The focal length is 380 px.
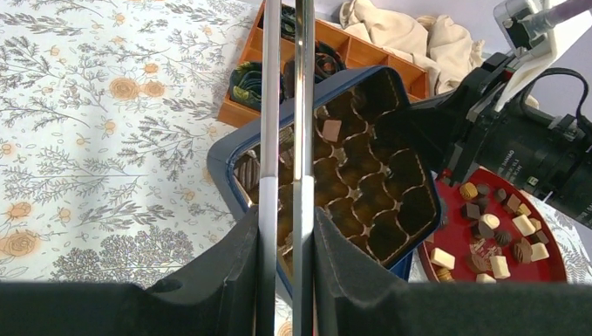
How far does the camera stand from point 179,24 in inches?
24.47

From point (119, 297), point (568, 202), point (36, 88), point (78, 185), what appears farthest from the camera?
point (36, 88)

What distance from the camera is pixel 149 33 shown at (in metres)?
0.592

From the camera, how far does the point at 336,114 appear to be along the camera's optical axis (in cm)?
33.0

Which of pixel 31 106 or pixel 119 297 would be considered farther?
pixel 31 106

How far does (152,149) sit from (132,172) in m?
0.042

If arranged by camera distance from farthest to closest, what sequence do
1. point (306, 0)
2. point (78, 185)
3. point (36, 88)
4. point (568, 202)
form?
1. point (36, 88)
2. point (78, 185)
3. point (568, 202)
4. point (306, 0)

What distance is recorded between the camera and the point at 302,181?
0.372ft

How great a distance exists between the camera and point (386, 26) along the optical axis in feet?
2.527

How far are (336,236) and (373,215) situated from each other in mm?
249

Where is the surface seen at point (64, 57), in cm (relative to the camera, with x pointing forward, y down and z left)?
(52.0, -15.6, 32.7)

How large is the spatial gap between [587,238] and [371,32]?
0.601 meters

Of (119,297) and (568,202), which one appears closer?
(119,297)

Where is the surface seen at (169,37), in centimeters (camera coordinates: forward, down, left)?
(60.2, -21.0, 20.5)

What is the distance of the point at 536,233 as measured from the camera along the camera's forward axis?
680mm

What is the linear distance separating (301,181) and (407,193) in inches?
10.57

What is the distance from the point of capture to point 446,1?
807 mm

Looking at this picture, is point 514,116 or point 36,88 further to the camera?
point 36,88

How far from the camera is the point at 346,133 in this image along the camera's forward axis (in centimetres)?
34.2

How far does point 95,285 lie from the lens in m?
0.034

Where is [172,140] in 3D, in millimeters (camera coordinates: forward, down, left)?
(522, -39, 173)

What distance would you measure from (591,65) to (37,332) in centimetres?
106.0

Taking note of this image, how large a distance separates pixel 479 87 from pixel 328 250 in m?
0.216
